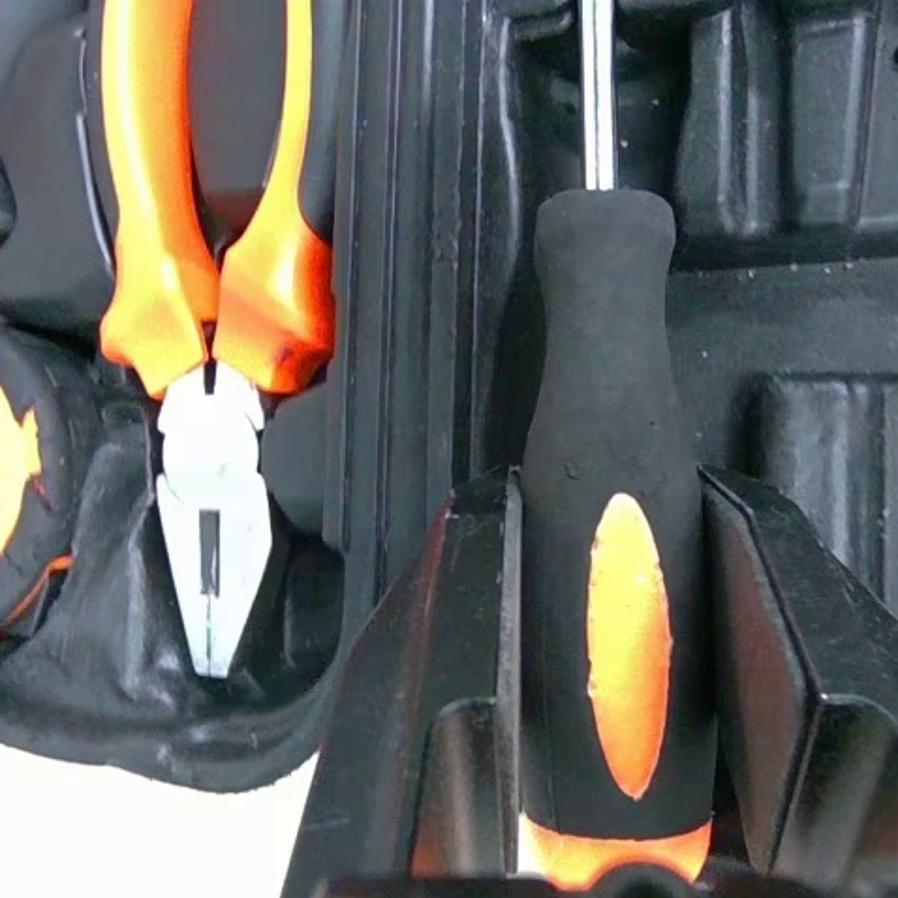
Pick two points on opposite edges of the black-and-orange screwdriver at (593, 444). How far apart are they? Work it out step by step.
Real size ≈ 1.7 cm
Endpoints: (526, 444), (688, 444)
Size in pixels = 688 − 526 = 162 px
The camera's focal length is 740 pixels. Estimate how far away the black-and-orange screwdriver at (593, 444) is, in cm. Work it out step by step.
Distance from the camera = focal length × real size / size in pixels = 740 × 1.7 / 162 = 7.8 cm
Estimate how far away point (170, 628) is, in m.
0.114
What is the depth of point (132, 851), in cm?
13.3
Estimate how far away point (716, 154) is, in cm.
9.5
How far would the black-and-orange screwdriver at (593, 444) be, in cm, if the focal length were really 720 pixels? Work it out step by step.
Distance from the camera = focal length × real size / size in pixels = 720 × 1.7 / 162 = 7.6 cm
